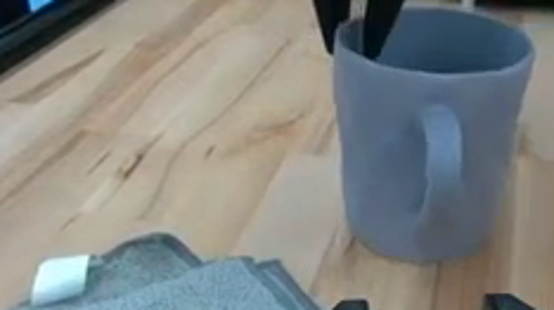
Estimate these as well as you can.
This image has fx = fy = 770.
Were the photo reflected across its vertical midline, where would the blue-grey mug end up, left or right?
Left.
Imagine wiping the image blank with a sideways stroke beginning at the right border. Does the blue-grey mug vanish ahead of the centre point?
Yes.
